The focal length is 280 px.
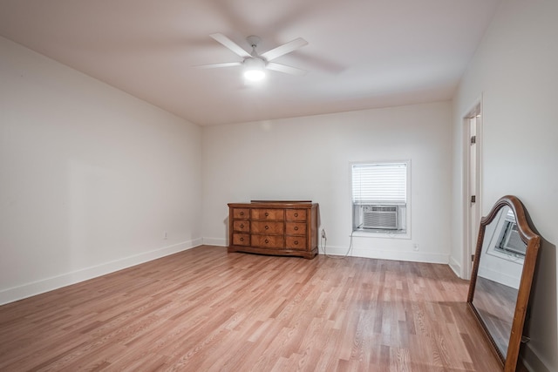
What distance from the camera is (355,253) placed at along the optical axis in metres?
4.87

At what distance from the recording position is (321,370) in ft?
5.74

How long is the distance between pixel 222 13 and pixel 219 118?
3.23m

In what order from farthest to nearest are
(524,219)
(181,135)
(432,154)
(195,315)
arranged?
(181,135)
(432,154)
(195,315)
(524,219)

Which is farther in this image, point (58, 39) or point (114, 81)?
point (114, 81)

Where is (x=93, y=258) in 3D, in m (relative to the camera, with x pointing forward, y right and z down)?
(3.67, -2.45, 0.96)

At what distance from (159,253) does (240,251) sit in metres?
1.40

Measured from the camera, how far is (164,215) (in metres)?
4.96

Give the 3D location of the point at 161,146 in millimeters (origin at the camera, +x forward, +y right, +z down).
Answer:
(4930, -2086, -698)

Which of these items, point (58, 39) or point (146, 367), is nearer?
point (146, 367)

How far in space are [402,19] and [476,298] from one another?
2583 millimetres

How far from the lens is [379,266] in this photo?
423 centimetres

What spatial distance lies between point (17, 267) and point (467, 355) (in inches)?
162

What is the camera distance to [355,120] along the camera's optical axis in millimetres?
4969

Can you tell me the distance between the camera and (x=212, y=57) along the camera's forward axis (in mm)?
3047

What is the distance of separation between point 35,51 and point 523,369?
5.09 meters

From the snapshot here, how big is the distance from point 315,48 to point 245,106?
84.3 inches

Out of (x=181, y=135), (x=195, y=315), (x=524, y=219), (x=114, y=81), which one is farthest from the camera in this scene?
(x=181, y=135)

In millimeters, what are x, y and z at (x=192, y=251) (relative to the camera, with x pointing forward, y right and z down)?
(5309, -1662, 1253)

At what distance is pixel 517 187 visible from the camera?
6.35ft

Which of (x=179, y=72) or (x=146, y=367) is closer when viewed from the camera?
(x=146, y=367)

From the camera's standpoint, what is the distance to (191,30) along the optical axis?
8.37 feet

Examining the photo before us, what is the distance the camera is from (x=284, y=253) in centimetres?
480
